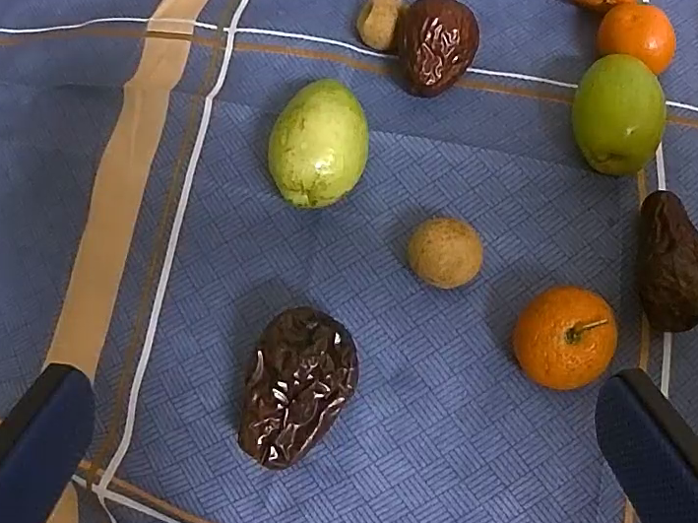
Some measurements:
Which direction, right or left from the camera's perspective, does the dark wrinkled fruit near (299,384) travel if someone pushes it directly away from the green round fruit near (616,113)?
left
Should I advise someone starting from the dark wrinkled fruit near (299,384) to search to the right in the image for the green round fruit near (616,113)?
yes
